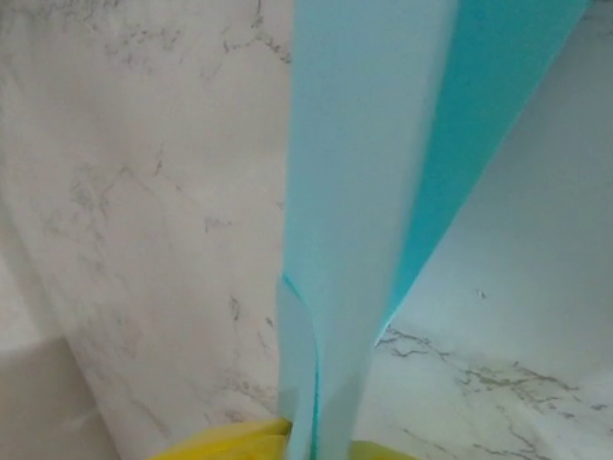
(1) Depth reading at point (228, 217)?
Solution: 0.208 m
(2) In this image, which is closer: point (292, 326) or point (356, 91)?
Solution: point (356, 91)
(3) Next: point (245, 241) or point (581, 292), which is closer to the camera?
Solution: point (581, 292)
(4) From this vantage point, how far off is the doubled paper at (369, 127)?
Solution: 0.125 m
(5) Camera-to-point (456, 160) range?
Solution: 0.108 m
(6) What distance separates point (529, 404) from the camera?
Solution: 0.125 m
(7) The doubled paper at (369, 127) from point (456, 160), distance?
Solution: 0.025 m
